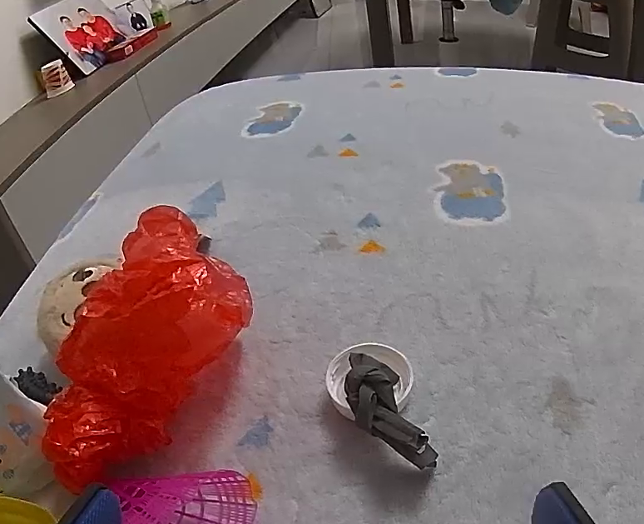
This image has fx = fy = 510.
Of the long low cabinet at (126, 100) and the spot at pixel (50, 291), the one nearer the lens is the spot at pixel (50, 291).
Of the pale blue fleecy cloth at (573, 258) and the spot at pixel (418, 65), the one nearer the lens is the pale blue fleecy cloth at (573, 258).
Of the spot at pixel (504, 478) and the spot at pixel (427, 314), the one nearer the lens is the spot at pixel (504, 478).
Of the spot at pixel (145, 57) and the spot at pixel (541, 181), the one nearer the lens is the spot at pixel (541, 181).
